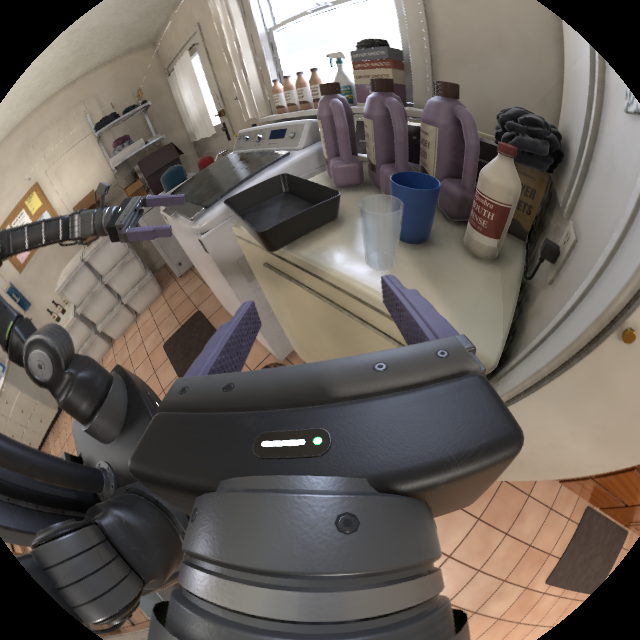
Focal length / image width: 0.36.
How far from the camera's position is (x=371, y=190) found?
0.611 metres

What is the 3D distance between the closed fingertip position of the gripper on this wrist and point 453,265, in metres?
0.347

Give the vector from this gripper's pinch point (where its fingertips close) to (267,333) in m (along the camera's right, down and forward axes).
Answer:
(-0.256, 0.081, 0.933)

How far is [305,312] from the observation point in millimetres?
659

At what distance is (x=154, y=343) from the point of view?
1.644 meters

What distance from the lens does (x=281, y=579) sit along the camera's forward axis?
0.018m

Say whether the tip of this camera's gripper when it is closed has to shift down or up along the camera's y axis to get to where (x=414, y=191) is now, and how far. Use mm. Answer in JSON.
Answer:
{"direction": "up", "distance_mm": 209}

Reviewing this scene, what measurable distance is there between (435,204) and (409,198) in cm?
5.9

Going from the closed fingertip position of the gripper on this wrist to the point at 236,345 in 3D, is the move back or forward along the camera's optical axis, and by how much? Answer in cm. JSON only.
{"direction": "back", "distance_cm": 4.5}

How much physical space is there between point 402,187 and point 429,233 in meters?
0.125

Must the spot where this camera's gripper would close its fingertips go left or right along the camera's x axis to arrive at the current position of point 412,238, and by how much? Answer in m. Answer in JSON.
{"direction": "right", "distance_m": 0.190}

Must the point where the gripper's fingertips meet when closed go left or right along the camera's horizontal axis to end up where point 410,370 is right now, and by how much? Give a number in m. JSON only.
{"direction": "right", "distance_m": 0.028}

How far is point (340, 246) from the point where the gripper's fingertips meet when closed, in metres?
0.321

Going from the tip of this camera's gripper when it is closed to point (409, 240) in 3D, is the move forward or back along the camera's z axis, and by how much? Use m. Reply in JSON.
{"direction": "forward", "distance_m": 0.251}

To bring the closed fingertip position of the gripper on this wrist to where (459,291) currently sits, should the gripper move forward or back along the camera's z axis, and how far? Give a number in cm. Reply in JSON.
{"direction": "forward", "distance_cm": 17.4}

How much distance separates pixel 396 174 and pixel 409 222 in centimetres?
10.7

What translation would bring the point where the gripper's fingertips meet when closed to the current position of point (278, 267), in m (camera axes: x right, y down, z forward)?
(-0.108, -0.123, 0.410)

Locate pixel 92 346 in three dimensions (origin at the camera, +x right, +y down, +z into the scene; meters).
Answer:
(-2.282, 0.266, 1.529)

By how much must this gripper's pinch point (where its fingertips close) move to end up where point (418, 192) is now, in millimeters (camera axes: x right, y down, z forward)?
(173, -207, 154)

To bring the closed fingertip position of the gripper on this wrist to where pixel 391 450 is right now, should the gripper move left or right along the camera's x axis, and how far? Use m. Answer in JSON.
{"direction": "right", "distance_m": 0.016}
